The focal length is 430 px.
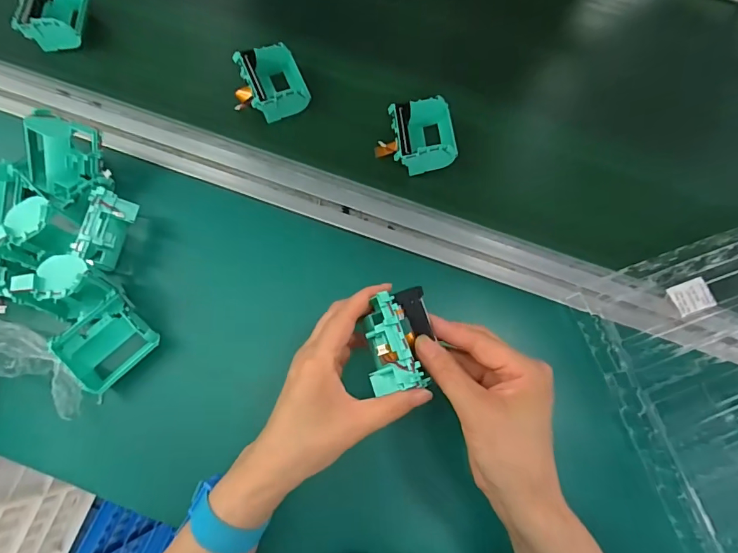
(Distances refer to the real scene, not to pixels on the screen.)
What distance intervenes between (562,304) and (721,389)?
16.1cm

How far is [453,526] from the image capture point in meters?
0.364

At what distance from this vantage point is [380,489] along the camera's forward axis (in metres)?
0.370

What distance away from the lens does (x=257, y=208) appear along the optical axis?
0.448m

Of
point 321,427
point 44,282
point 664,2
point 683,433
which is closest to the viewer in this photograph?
point 321,427

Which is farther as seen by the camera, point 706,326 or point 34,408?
point 706,326

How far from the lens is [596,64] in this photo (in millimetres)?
568

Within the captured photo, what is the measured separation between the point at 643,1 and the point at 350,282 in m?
0.542

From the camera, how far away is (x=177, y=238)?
437 mm

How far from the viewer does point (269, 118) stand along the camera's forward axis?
46.5 centimetres

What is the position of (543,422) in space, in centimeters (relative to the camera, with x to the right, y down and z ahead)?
(10.9, 9.1, 26.6)

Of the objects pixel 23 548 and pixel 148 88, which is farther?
pixel 23 548

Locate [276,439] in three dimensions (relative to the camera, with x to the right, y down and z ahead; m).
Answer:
(-0.061, 0.108, 0.281)

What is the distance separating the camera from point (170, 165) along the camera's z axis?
449 millimetres

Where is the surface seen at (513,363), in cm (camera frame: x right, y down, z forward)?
(9.6, 5.8, 28.2)

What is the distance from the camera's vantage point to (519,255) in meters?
0.432

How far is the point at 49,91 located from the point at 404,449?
0.539 metres

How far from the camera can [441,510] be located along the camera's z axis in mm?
368

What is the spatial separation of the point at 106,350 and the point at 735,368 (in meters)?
0.588

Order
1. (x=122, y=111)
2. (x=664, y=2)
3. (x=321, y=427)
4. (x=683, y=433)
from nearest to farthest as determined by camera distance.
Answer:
(x=321, y=427) → (x=683, y=433) → (x=122, y=111) → (x=664, y=2)

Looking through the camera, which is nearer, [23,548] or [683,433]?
[683,433]

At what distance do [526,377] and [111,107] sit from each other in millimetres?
502

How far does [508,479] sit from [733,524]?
0.271 m
